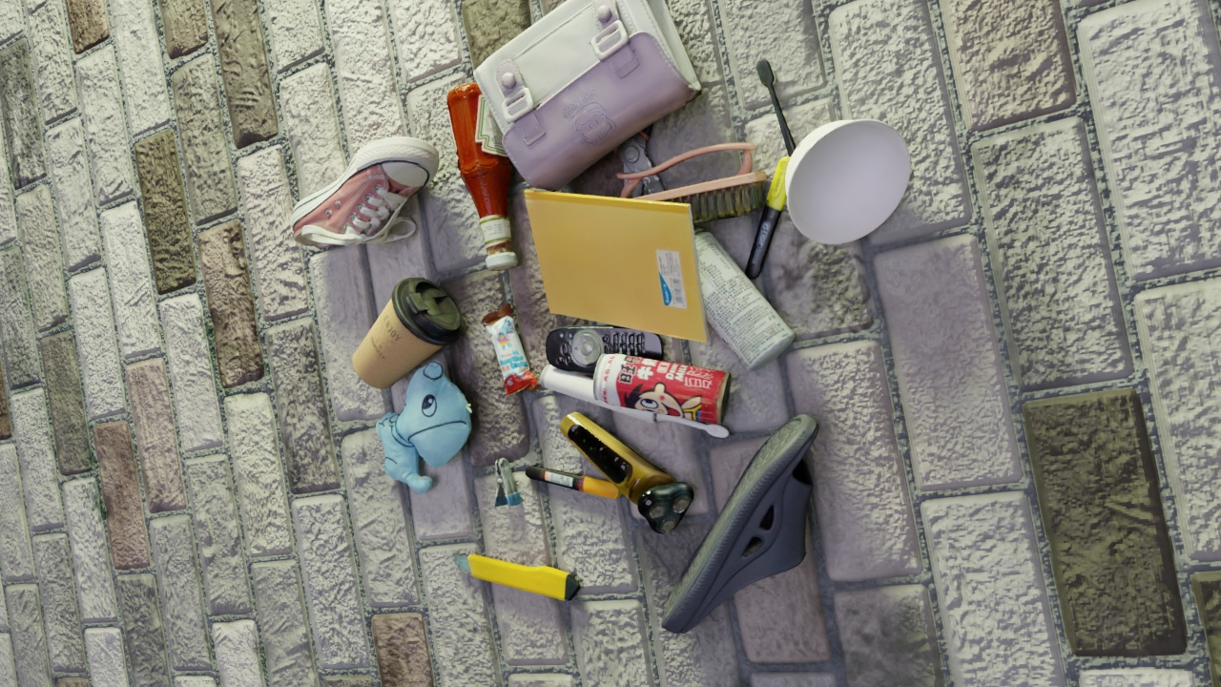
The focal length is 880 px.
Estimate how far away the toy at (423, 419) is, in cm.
104.1
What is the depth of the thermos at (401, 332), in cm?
102.6
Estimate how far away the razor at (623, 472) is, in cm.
92.3
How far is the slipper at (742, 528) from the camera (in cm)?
84.5
